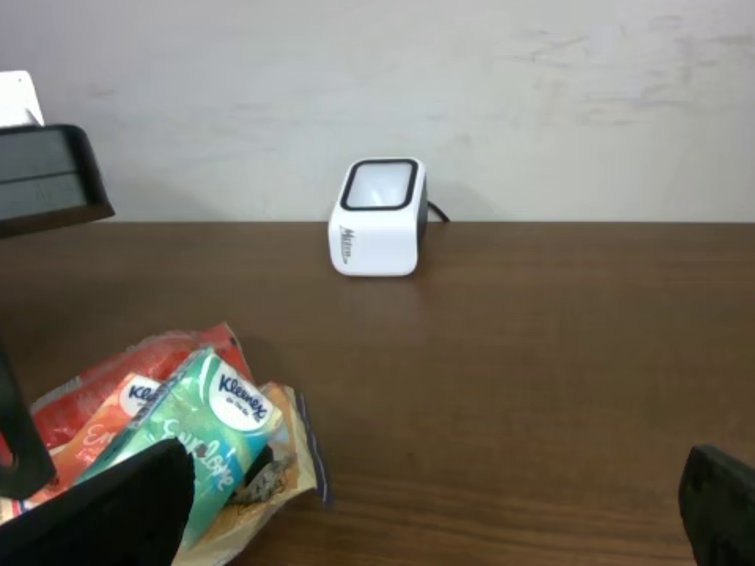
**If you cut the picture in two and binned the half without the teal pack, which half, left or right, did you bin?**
right

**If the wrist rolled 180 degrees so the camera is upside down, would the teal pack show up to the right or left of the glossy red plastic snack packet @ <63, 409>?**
left

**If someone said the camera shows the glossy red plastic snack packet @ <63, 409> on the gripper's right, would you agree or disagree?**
disagree

